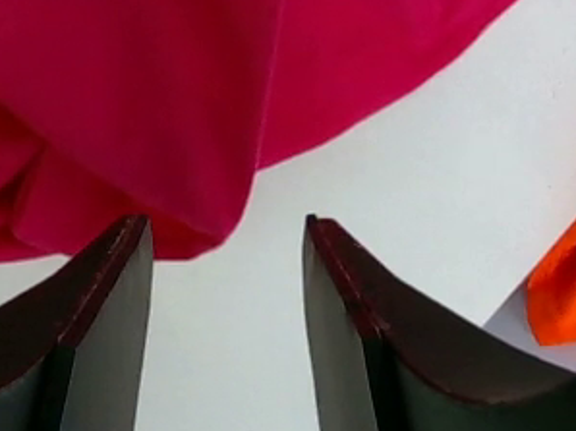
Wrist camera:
> depth check: the spot at (x=227, y=101) vs the spot at (x=285, y=86), which is farther
spot at (x=285, y=86)
> Work out how far the spot at (x=221, y=288) is from the camera's viewpoint. (Unit: m) Number only.
0.301
> how far away is the spot at (x=66, y=194) from the camera in this shot
(Unit: m) Number only.
0.207
